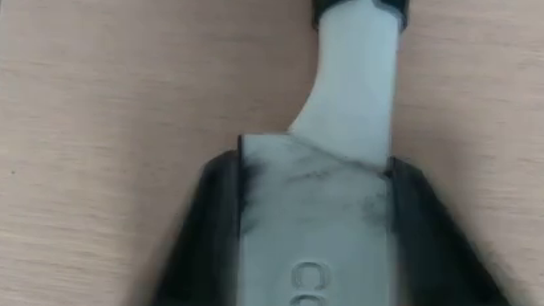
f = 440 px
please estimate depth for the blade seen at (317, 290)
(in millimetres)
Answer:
approx. 114mm
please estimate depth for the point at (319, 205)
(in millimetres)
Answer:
approx. 120mm
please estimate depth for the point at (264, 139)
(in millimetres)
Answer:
approx. 126mm
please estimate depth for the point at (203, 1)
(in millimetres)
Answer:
approx. 147mm
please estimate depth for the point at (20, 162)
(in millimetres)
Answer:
approx. 136mm
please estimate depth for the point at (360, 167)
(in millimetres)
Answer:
approx. 122mm
